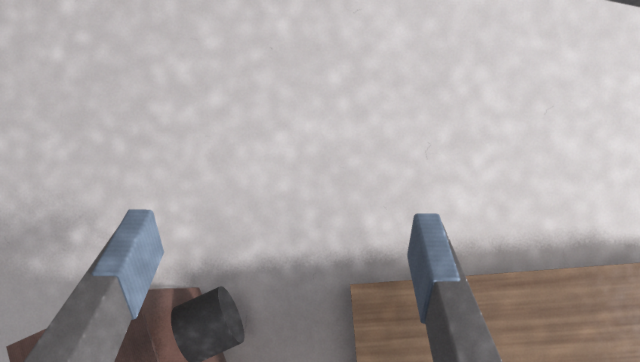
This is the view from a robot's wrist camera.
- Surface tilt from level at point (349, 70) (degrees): 0 deg
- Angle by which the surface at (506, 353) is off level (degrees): 0 deg
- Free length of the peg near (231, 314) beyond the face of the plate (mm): 18 millimetres
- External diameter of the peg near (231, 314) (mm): 22 millimetres
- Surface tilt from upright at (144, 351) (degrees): 90 deg
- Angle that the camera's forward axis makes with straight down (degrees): 14 deg
